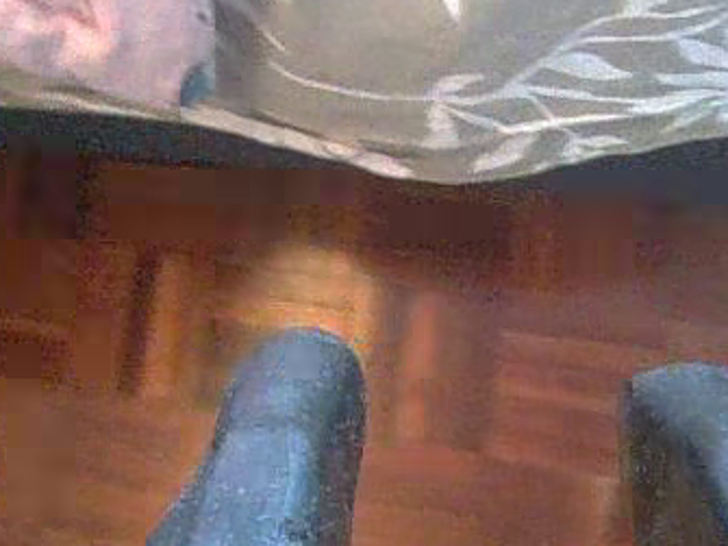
Okay, how far behind point column 20, row 27 does point column 1, row 531 sit? A rough figure will do. Don't use digits.

Forty-four centimetres

is the camera less than 100 centimetres away from the parquet floor at pixel column 448, row 368
(yes/no)

Yes

Let me know the depth of point column 631, row 16. A rough figure will do. Don't use digits.

Thirty-four centimetres

camera to point column 661, row 536 distance pls
A rough figure will do. Don't use digits.

Eight centimetres

Relative to point column 585, row 418, how far back does point column 101, row 240 sit? A rough figure will do. Don't use digits.

Fifteen centimetres

How far off is point column 661, row 536 from the parquet floor at pixel column 448, row 368? A rough figure will do. Don't use digits.

Sixty-four centimetres

